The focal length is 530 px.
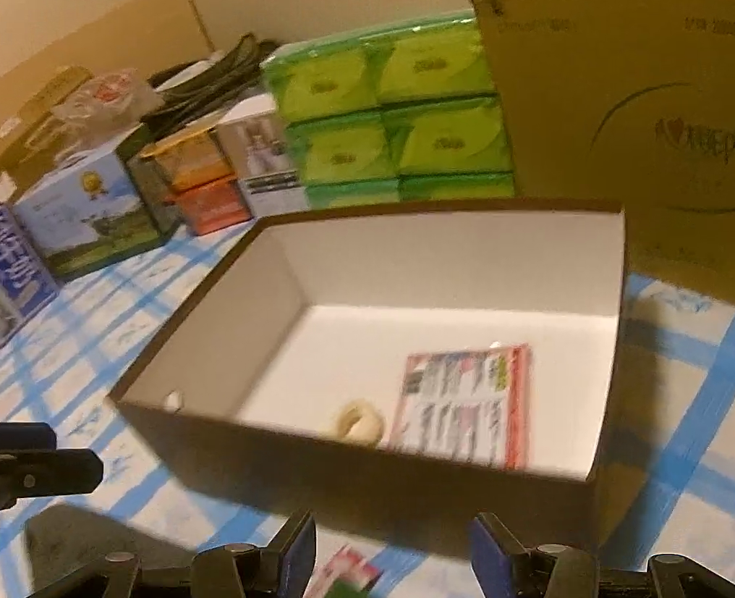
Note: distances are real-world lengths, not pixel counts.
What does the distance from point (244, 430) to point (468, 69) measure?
395mm

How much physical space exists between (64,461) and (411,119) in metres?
0.472

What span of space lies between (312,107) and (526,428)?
0.426m

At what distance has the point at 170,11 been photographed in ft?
5.446

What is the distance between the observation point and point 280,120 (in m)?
0.660

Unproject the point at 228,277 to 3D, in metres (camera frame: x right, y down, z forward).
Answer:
(-0.129, -0.022, 0.493)

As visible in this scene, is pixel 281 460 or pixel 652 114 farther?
pixel 652 114

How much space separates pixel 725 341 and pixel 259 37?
5.287 ft

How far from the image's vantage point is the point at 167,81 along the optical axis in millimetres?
1472

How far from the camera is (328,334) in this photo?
54.6 cm

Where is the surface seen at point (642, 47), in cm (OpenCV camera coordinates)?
(19.6, -19.5, 33.3)

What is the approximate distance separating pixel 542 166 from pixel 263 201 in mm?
415

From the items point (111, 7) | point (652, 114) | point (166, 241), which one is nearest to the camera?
point (652, 114)

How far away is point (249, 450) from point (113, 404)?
134 mm

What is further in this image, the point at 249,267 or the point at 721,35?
the point at 249,267

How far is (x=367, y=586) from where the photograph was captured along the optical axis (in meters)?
0.313

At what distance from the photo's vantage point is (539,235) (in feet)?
1.379

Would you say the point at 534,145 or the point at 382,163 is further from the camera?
the point at 382,163

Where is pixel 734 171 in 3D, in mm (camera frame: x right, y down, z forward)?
(270, -109, 332)

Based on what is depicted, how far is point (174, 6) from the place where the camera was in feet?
5.456

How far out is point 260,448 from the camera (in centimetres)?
30.6

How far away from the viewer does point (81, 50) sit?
149.7cm

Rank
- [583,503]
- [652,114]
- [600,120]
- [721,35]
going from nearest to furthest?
[583,503] < [721,35] < [652,114] < [600,120]
